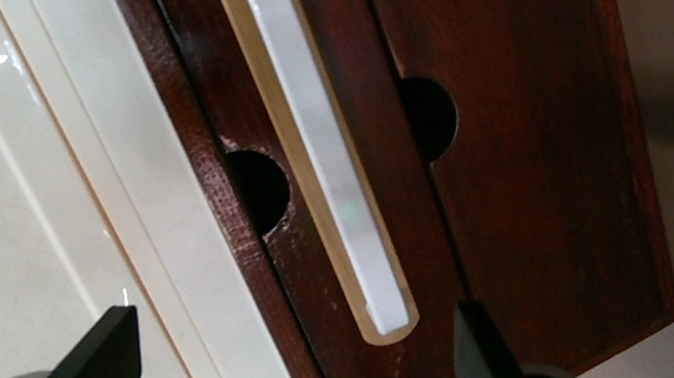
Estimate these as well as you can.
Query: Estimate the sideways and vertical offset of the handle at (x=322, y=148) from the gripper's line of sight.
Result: right by 0.8 cm; up by 3.2 cm
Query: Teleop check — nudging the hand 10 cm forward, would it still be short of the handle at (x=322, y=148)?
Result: no
